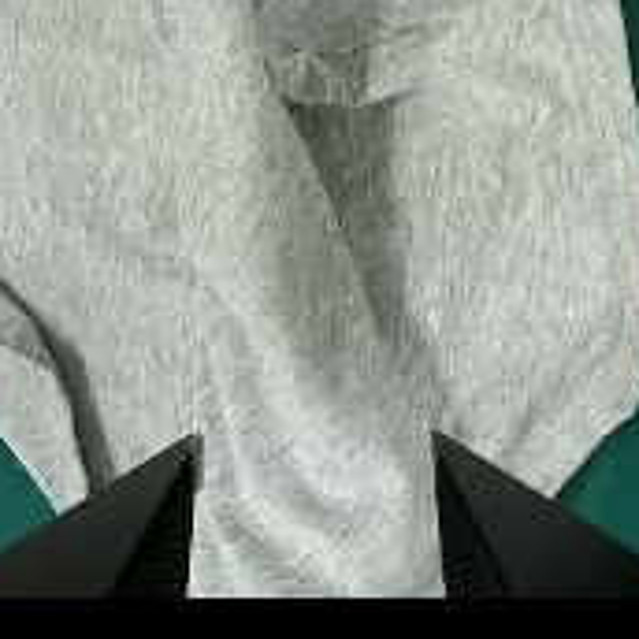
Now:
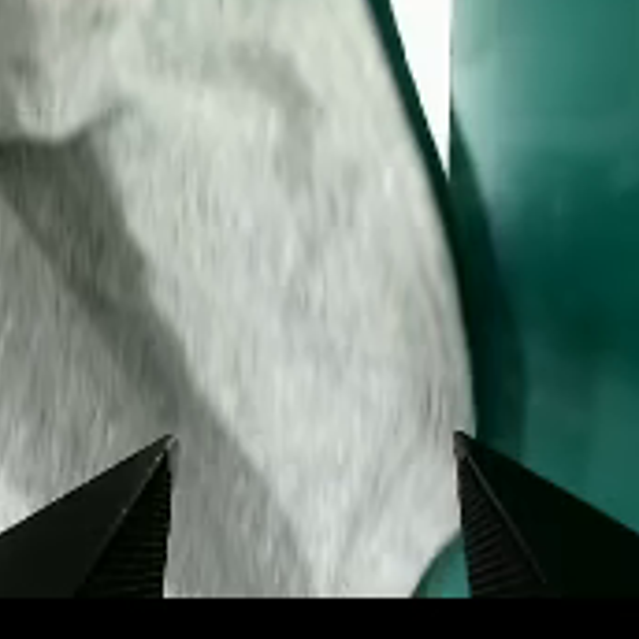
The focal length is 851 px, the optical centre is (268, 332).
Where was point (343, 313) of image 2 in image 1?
[556, 258]
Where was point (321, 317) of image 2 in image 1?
[536, 260]
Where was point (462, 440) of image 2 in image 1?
moved
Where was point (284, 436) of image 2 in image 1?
[478, 351]
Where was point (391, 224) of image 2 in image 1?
[610, 196]
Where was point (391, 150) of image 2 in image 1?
[623, 145]
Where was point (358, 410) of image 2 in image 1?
[549, 332]
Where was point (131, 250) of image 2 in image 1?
[386, 199]
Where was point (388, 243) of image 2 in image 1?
[604, 209]
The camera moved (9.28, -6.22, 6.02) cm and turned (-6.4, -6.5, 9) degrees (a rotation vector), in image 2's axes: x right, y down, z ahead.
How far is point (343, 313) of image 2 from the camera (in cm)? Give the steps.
Match in image 1: (556, 258)
Lens distortion: small
With the camera's turn undone = (556, 258) rotated by (6.4, 6.5, -9) degrees = (651, 100)
Disparity in x = 651 - 343 = 308 px
Pixels from centre = 651 - 268 = 383 px
Depth = (focal length × move right - pixels from centre × move ahead) / disparity = (851 × 9.28 - 383 × 6.02) / 308 = (7897.28 - 2305.66) / 308 = 5591.62 / 308 = 18.2 cm
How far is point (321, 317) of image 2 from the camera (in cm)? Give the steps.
Match in image 1: (536, 260)
Lens distortion: small
With the camera's turn undone = (536, 260) rotated by (6.4, 6.5, -9) degrees = (629, 106)
Disparity in x = 629 - 321 = 308 px
Pixels from centre = 629 - 268 = 361 px
Depth = (focal length × move right - pixels from centre × move ahead) / disparity = (851 × 9.28 - 361 × 6.02) / 308 = (7897.28 - 2173.22) / 308 = 5724.06 / 308 = 18.6 cm
